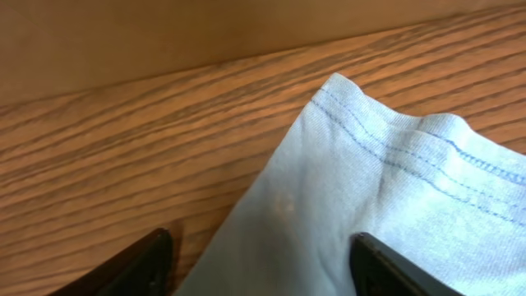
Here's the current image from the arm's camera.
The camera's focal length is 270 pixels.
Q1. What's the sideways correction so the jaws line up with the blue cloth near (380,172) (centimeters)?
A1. right 4.9

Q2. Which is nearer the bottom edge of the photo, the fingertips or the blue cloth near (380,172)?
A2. the fingertips

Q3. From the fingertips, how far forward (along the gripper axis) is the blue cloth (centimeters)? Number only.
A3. 2.3

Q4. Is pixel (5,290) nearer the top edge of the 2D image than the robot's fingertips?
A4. no

